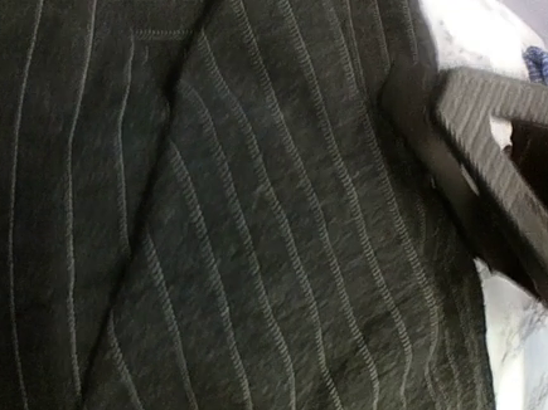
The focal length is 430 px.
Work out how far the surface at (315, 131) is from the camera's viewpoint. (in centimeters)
11 centimeters
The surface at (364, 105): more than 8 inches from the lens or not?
No
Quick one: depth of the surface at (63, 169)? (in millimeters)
73 millimeters
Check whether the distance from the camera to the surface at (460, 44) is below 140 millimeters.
No
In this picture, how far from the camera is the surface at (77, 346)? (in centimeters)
7 centimeters
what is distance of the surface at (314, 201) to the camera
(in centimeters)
10 centimeters
